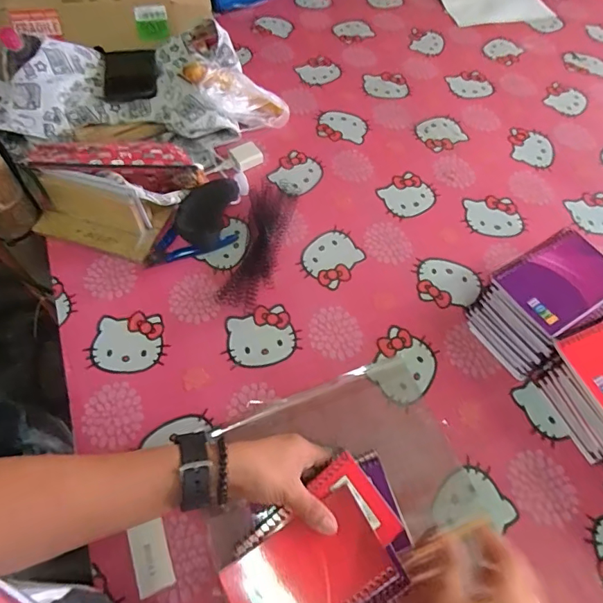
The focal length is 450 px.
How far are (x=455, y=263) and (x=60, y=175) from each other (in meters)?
0.513

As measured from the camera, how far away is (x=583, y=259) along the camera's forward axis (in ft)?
1.659

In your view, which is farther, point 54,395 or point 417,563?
point 54,395

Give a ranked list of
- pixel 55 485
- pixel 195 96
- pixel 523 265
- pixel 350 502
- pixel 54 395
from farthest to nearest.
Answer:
pixel 54 395
pixel 195 96
pixel 523 265
pixel 350 502
pixel 55 485

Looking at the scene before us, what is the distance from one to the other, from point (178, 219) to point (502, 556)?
1.591 ft

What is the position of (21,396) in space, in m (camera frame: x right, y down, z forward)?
(-0.803, 0.264, 1.334)

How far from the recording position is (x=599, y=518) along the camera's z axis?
0.473 meters

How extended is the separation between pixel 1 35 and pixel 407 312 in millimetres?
665

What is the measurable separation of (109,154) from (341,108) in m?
0.387

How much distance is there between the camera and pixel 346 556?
42.5cm

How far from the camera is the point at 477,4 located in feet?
2.990

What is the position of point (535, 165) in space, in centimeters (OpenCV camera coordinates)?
(36.7, -21.5, 69.7)

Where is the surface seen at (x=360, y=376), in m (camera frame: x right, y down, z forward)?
(0.065, 0.081, 0.523)

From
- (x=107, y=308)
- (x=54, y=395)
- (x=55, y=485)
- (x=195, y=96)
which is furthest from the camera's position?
(x=54, y=395)

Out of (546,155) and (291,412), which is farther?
(546,155)

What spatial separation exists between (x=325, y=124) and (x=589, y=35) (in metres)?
0.615

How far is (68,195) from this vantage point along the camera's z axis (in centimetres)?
56.4

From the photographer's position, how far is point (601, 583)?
449 mm

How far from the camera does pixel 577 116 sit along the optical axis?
75.3 cm

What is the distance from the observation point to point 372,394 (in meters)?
0.516

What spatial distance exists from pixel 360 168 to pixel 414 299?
23.0 centimetres

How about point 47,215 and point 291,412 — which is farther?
point 47,215

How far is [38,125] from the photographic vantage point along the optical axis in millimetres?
620
